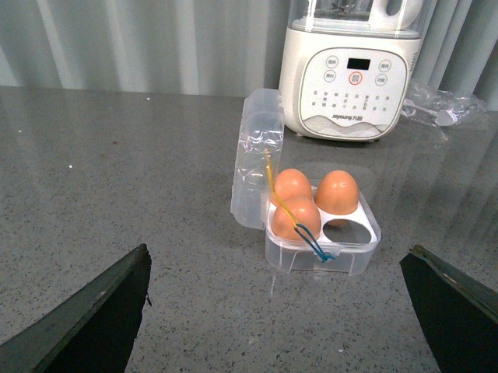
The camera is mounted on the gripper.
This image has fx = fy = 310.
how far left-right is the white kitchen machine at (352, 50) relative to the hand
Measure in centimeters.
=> right: 13.6 cm
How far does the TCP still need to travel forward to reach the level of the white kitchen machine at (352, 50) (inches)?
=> 15.5 in
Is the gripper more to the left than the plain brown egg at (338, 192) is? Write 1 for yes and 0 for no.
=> 1
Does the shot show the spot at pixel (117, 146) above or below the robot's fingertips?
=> above
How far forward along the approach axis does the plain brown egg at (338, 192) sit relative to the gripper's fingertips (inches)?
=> 7.1 in
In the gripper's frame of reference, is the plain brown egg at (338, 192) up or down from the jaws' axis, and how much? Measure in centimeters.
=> down: 8.1 cm
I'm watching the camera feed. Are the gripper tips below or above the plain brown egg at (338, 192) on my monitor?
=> below
